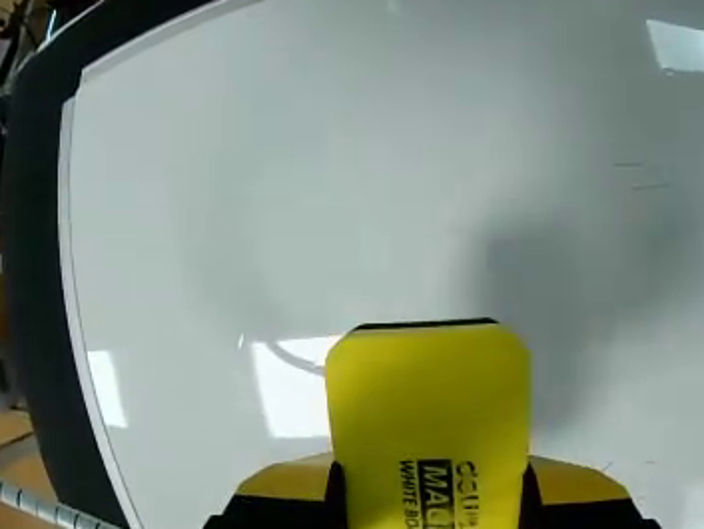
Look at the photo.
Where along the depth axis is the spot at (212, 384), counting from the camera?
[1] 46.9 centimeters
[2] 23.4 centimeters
2
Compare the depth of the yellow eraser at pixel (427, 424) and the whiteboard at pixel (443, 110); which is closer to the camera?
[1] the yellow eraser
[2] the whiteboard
1
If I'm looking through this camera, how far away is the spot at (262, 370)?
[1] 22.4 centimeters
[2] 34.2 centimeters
1
